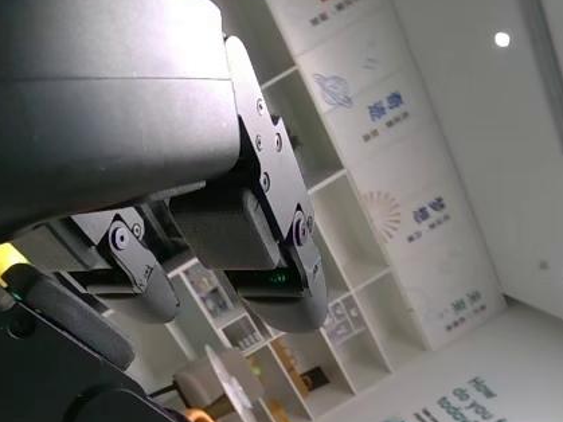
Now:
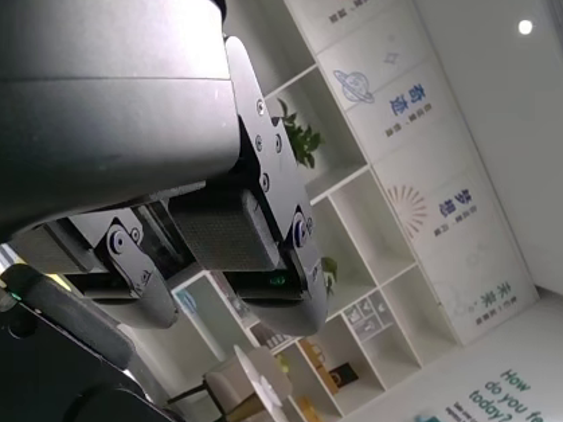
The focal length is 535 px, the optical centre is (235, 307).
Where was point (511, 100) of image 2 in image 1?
[486, 110]
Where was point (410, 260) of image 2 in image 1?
[384, 265]
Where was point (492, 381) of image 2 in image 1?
[460, 387]
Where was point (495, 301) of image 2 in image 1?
[464, 309]
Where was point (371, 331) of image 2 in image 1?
[343, 335]
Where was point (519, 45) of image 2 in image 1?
[496, 56]
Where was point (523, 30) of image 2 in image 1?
[500, 42]
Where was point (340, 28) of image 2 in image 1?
[321, 32]
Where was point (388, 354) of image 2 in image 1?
[359, 358]
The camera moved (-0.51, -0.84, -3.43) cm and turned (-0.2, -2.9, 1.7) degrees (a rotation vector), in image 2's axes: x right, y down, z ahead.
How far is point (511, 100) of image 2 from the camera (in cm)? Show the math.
In image 1: (486, 110)
Lens distortion: small
Corrected for the turn = (486, 110) rotated by (0.2, 2.9, -1.7) degrees = (514, 95)
Parallax in y = 95 - 100 = -5 px, too small to triangulate
Depth ~ 305.2 cm
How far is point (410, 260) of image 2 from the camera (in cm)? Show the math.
In image 1: (384, 265)
Lens distortion: small
Corrected for the turn = (384, 265) rotated by (0.2, 2.9, -1.7) degrees = (412, 258)
Parallax in x = 412 - 410 = 2 px, too small to triangulate
Depth ~ 388.5 cm
